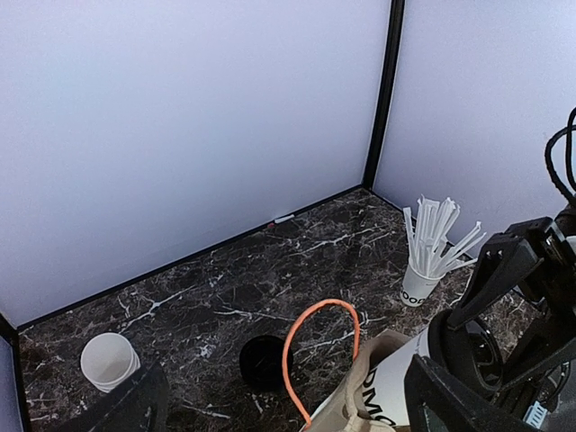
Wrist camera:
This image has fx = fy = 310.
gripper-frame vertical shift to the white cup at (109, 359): down by 10.0 in
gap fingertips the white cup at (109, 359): 16.1 in
